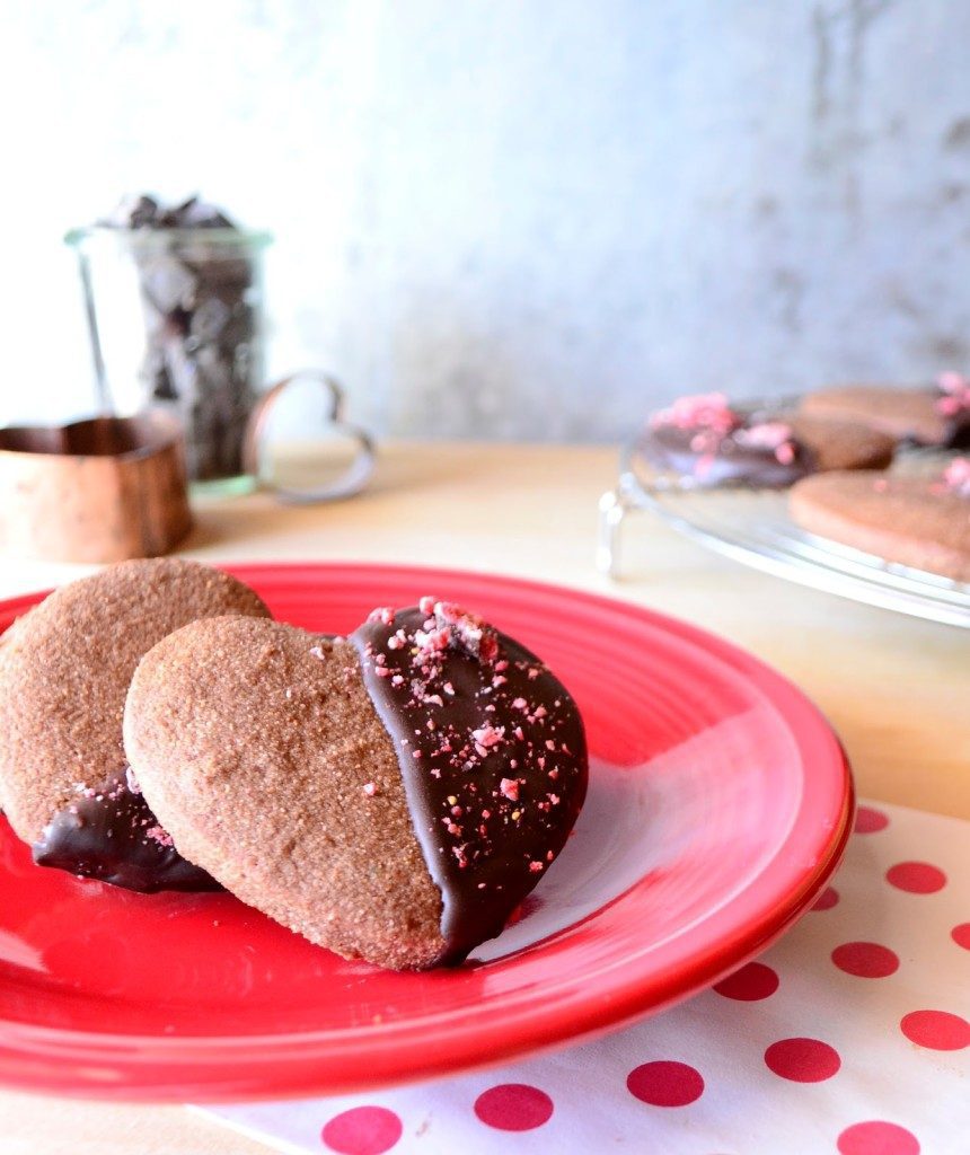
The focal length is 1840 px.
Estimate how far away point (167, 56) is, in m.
0.68
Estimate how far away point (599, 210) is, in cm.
69.8
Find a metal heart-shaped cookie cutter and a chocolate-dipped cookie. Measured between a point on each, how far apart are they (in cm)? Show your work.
Metal heart-shaped cookie cutter: at (332, 420), depth: about 61.5 cm
Chocolate-dipped cookie: at (360, 775), depth: about 34.5 cm
Gap in the image plane: about 9.4 cm
Depth gap = 61.5 - 34.5 = 27.0 cm
Distance = sqrt(gap in the image plane^2 + depth gap^2) = sqrt(9.4^2 + 27.0^2) = 28.6 cm
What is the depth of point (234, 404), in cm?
60.8
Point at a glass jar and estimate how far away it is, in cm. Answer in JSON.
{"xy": [179, 332], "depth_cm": 58.5}
